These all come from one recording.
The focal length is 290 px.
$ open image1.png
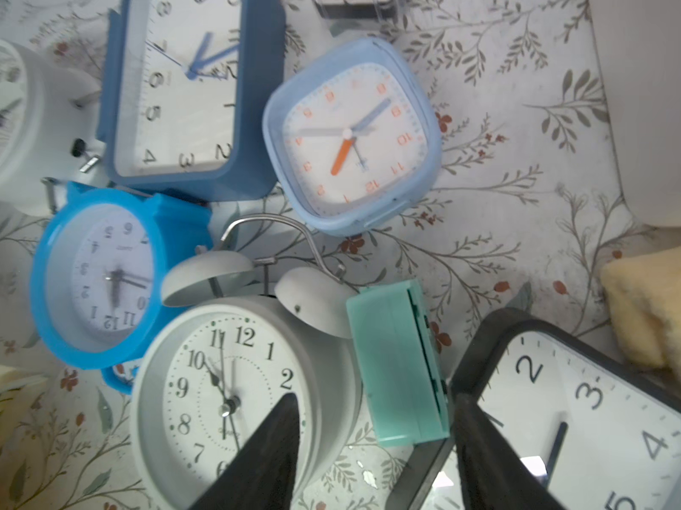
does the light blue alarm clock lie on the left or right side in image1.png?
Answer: left
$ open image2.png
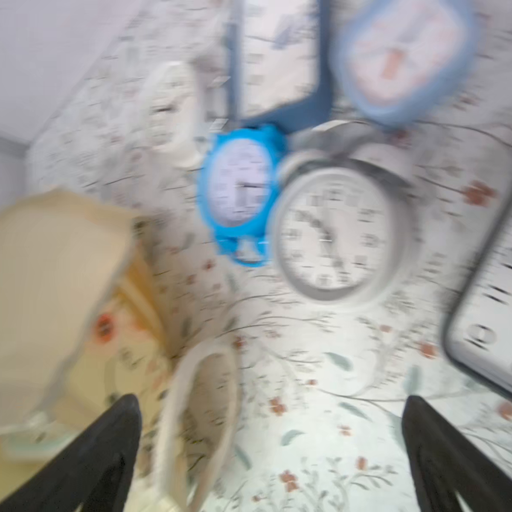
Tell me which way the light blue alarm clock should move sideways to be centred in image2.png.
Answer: left
